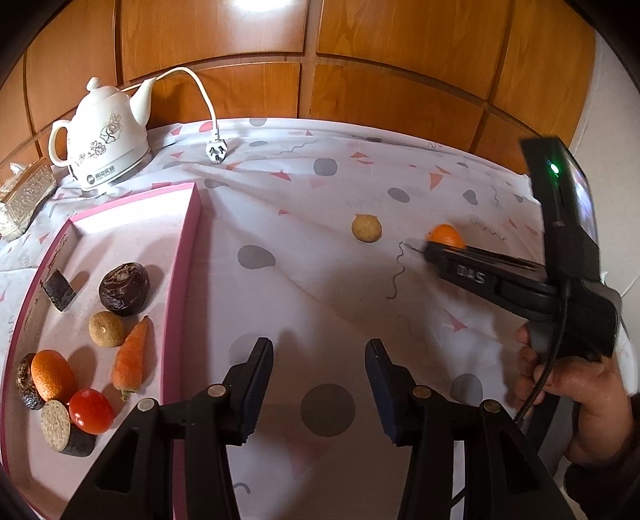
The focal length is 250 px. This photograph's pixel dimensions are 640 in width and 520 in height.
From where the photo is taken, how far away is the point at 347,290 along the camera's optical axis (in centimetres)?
17.9

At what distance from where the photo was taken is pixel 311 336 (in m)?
0.15

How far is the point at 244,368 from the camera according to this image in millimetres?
90

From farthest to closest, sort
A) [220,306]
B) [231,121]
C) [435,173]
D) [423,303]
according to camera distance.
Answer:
[231,121]
[435,173]
[423,303]
[220,306]

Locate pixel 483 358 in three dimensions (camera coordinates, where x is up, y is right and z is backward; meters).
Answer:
(-0.062, 0.129, -0.151)

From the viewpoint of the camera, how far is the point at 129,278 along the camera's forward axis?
134mm

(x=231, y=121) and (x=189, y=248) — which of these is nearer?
(x=189, y=248)

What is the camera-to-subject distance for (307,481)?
0.313 feet

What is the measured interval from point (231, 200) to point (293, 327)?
14.9 cm

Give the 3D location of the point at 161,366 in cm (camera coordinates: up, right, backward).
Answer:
(-4.2, -7.5, -9.6)

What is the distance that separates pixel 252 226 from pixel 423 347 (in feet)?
0.56

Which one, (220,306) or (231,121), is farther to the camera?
(231,121)

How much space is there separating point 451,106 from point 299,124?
12.17 inches

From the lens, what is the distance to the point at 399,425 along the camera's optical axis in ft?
0.20

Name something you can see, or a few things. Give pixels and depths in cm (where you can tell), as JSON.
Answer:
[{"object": "pink tray", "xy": [192, 248], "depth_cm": 18.4}, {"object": "carrot", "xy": [130, 358], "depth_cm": 10.7}, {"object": "patterned box", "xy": [24, 200]}, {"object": "tomato", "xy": [91, 410]}, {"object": "dark wrinkled fruit", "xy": [124, 288], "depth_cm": 13.0}, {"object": "white kettle", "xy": [104, 148]}]

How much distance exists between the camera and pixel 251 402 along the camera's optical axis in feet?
0.25

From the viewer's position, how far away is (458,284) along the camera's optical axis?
124mm

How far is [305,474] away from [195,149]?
440 millimetres
